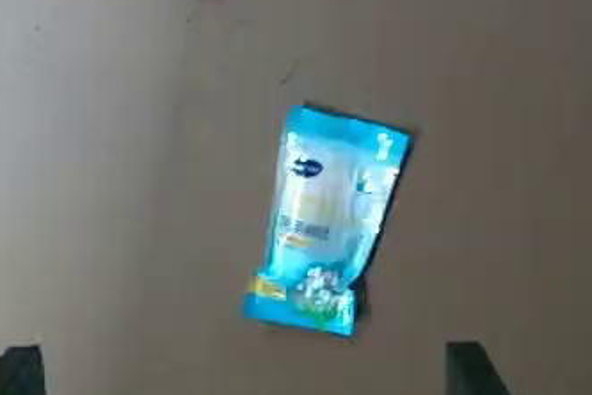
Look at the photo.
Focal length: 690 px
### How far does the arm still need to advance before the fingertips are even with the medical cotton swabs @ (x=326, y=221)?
About 373 mm

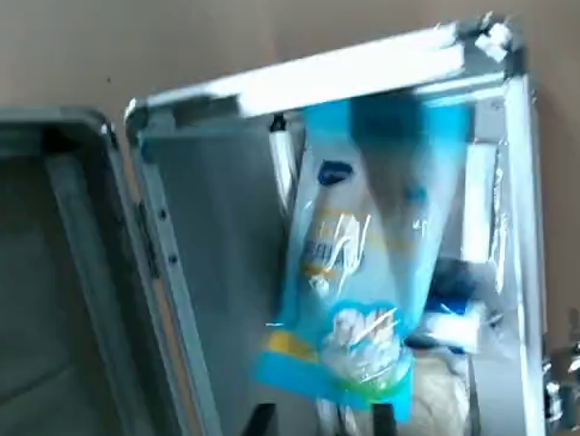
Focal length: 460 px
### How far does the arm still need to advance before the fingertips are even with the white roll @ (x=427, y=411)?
About 128 mm

